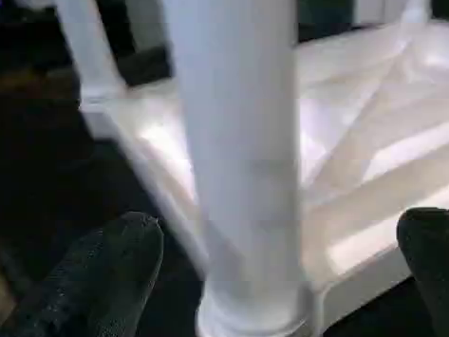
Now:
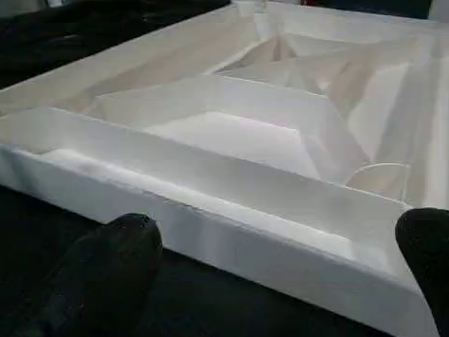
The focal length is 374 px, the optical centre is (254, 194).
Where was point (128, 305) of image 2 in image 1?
on the gripper
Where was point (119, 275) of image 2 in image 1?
on the gripper
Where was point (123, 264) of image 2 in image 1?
on the gripper
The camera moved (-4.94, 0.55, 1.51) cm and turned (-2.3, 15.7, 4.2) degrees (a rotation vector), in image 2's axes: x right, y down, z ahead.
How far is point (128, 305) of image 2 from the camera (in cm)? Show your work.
Same point in image 1: it moves with the camera, so can't triangulate
Estimated depth ≈ 8.6 cm
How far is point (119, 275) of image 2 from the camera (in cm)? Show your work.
Same point in image 1: it moves with the camera, so can't triangulate
Estimated depth ≈ 8.2 cm
